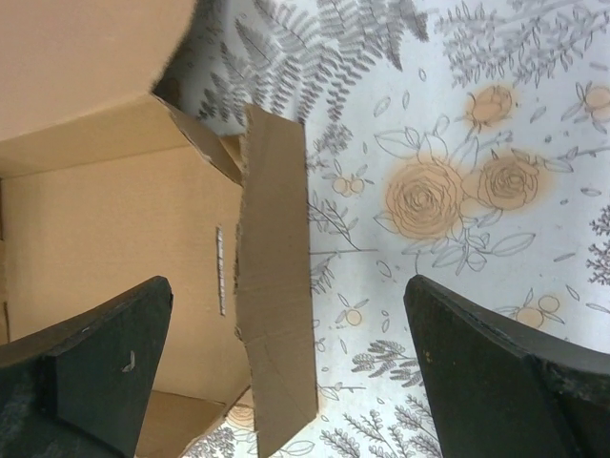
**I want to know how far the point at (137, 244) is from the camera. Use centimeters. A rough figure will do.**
I'd estimate 31 cm.

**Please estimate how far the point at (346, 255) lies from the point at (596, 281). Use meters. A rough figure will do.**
Around 0.12 m.

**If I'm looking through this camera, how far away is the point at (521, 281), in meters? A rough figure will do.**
Looks like 0.20 m.

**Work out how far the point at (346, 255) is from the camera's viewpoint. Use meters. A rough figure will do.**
Approximately 0.24 m.

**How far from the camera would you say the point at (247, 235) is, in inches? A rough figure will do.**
8 in or so.

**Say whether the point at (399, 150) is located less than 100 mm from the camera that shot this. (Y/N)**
N

